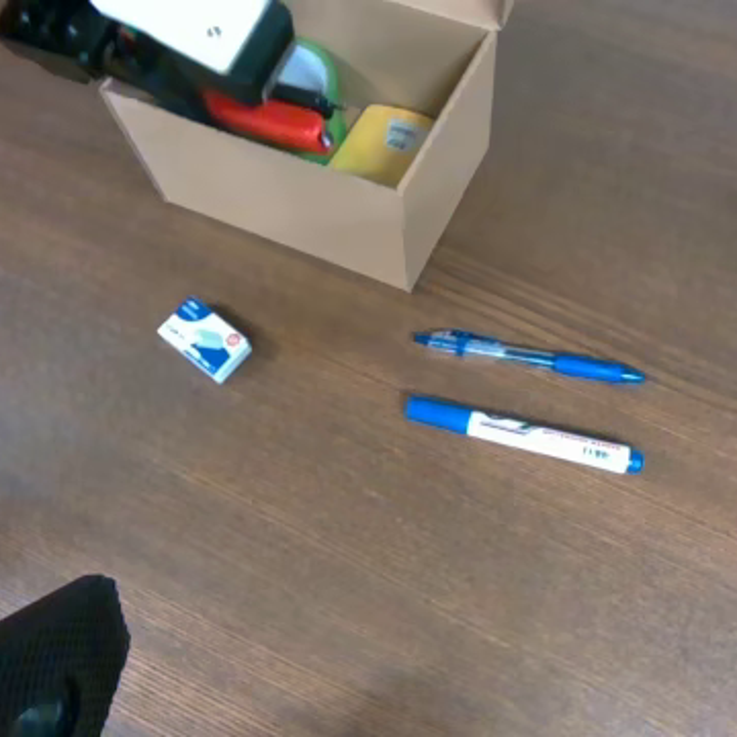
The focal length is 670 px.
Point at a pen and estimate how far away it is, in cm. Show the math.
Pixel: (600, 453)
Edge pixels: (406, 405), (642, 464)
Size in the image = √((642 − 406)² + (464 − 405)²) = 243 px
True size ≈ 14.0 cm
Distance from the camera = focal length × true size ÷ size in the image = 670 × 14.0 ÷ 243 = 38.6 cm
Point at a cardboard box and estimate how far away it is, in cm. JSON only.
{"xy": [410, 48], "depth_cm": 42.9}
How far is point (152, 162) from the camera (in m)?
0.422
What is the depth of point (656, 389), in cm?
40.8
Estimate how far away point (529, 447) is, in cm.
38.4
